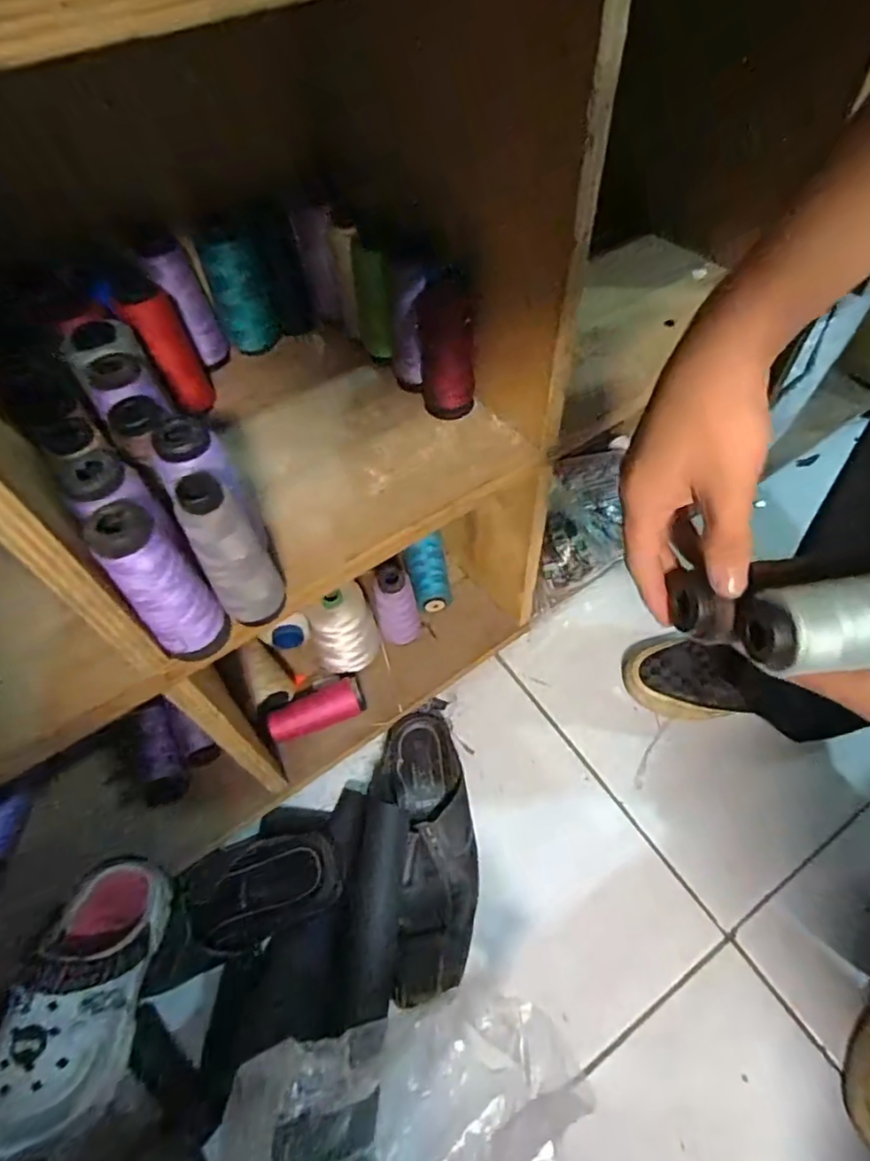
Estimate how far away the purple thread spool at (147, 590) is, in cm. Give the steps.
Opposite edges: (103, 508), (211, 654)
Physical size ≈ 10.9 cm
Apparent size = √((211 - 103)² + (654 - 508)²) = 182 px
Focal length ≈ 580 px
Distance = focal length × physical size / apparent size = 580 × 10.9 / 182 = 34.7 cm
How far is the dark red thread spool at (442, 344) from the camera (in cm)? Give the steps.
Opposite edges: (444, 268), (450, 421)
Physical size ≈ 12.4 cm
Apparent size = √((450 - 444)² + (421 - 268)²) = 153 px
Distance = focal length × physical size / apparent size = 580 × 12.4 / 153 = 47.0 cm
